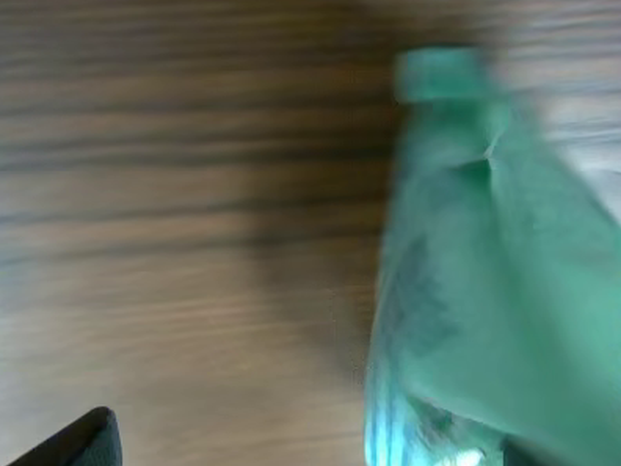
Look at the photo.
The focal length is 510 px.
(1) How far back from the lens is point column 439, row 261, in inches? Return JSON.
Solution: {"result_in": 4.2}
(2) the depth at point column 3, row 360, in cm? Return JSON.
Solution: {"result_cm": 12.1}
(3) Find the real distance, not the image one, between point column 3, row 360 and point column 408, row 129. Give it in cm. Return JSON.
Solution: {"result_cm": 10.9}
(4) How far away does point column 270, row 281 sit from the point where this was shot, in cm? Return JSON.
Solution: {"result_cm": 11.6}
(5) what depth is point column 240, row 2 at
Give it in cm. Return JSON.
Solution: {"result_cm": 8.6}
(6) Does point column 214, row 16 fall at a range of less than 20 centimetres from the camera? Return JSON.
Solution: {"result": true}
